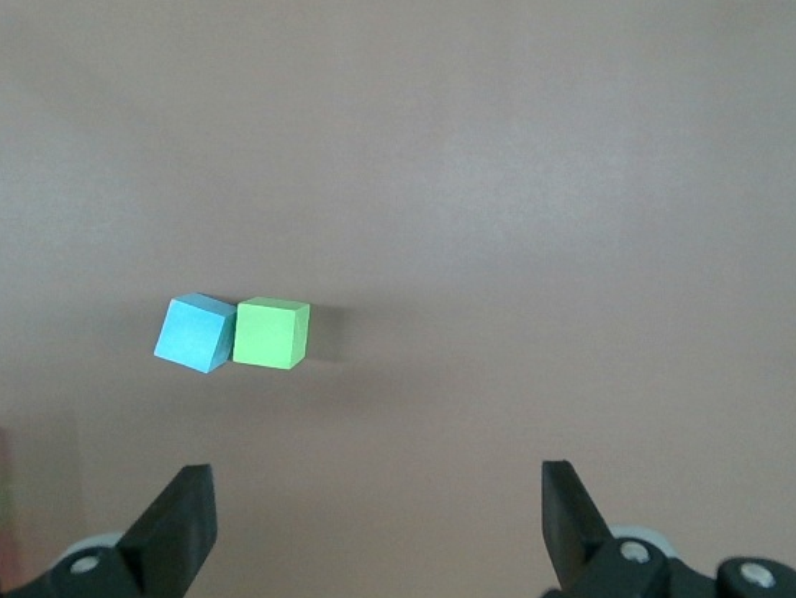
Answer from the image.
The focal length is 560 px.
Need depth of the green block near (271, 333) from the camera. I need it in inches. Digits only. 21.9
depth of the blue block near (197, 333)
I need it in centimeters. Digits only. 55.9
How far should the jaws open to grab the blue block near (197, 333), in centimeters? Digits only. 7.1
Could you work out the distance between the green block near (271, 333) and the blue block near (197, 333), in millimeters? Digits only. 75
